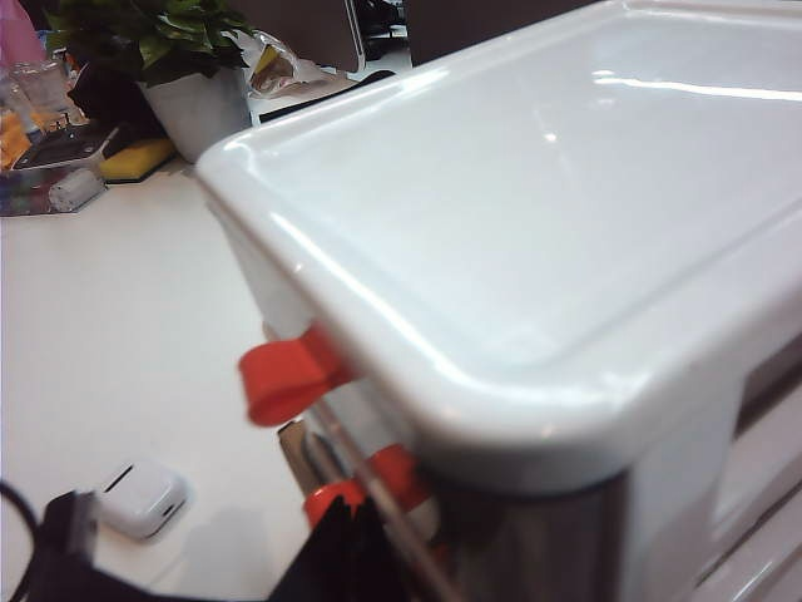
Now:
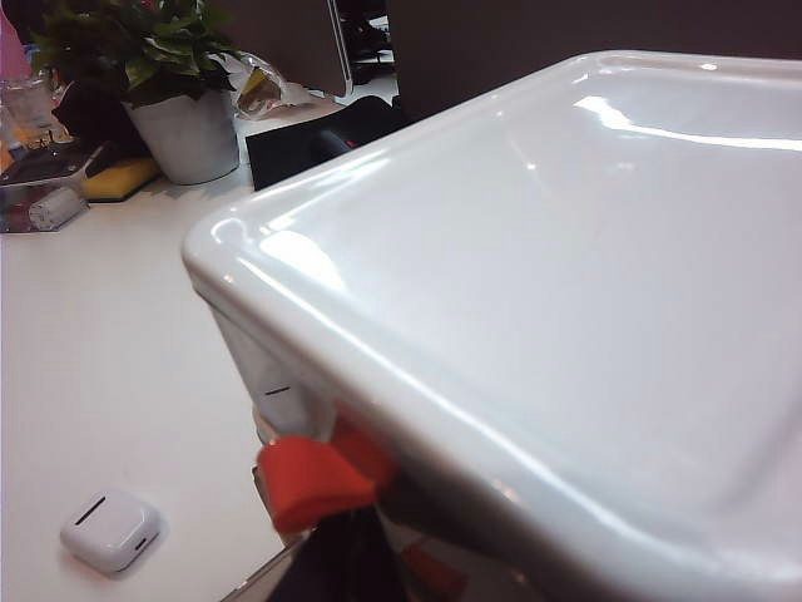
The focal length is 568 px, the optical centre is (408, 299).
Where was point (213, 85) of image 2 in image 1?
[226, 62]
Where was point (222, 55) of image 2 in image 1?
[234, 32]
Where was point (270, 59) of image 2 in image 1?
[281, 37]
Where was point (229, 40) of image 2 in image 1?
[242, 17]
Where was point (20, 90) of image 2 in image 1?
[36, 74]
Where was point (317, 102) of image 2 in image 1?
[330, 79]
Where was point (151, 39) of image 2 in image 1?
[163, 17]
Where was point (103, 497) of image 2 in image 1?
[131, 466]
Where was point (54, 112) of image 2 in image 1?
[70, 94]
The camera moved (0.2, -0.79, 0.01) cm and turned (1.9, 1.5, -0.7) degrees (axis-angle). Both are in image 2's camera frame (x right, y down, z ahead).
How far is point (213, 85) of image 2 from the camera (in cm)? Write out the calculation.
Same point in image 1: (226, 62)
Lens distortion: small
Corrected for the turn = (226, 62) rotated by (-1.9, -1.5, 0.7) degrees = (215, 80)
Disparity in y = 80 - 85 = -5 px, too small to triangulate
Estimated depth ≈ 82.3 cm
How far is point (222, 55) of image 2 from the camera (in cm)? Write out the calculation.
Same point in image 1: (234, 32)
Lens distortion: small
Corrected for the turn = (234, 32) rotated by (-1.9, -1.5, 0.7) degrees = (223, 50)
Disparity in y = 50 - 55 = -5 px, too small to triangulate
Estimated depth ≈ 83.6 cm
